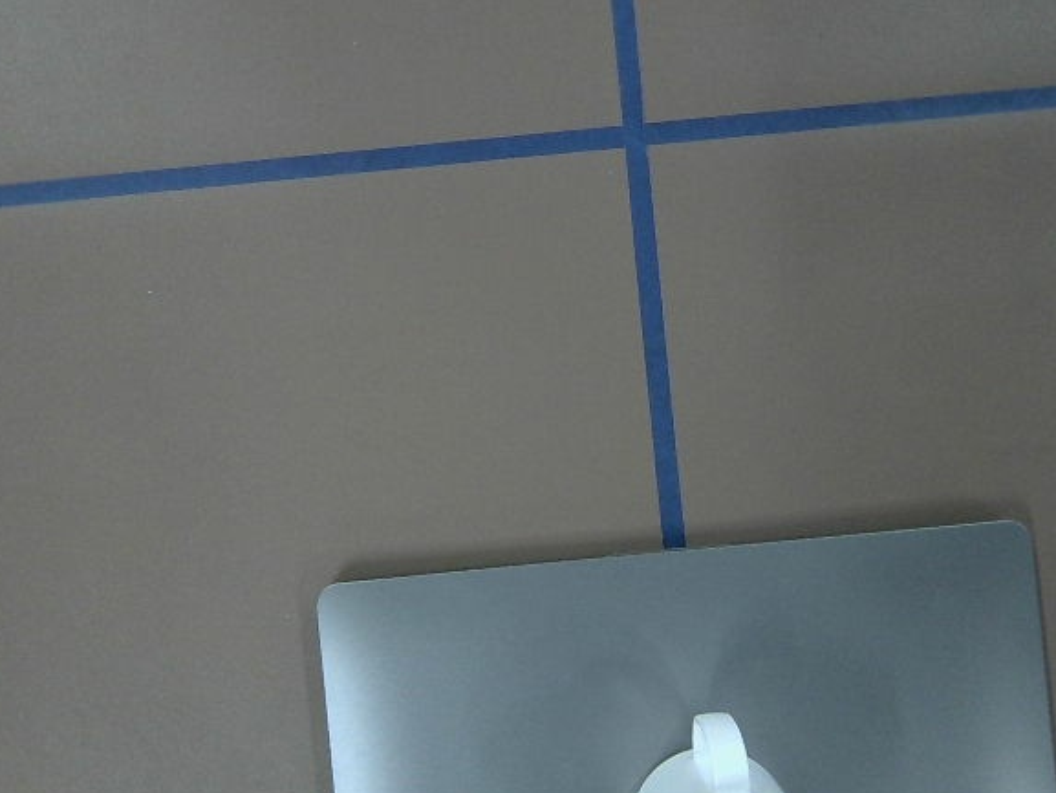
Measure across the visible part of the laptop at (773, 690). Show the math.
True size ≈ 29.7 cm
Endpoints: (328, 728), (1045, 668)
Size in the image = √((1045 - 328)² + (728 - 668)²) = 720 px
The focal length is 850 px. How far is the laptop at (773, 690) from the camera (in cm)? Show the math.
Depth = focal length · true size / size in the image = 850 · 29.7 / 720 = 35.1 cm
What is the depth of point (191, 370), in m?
0.371
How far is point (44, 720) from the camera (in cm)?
37.0
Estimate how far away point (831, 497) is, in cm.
36.1
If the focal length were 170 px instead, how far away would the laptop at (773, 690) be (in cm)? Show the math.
Depth = focal length · true size / size in the image = 170 · 29.7 / 720 = 7.0 cm
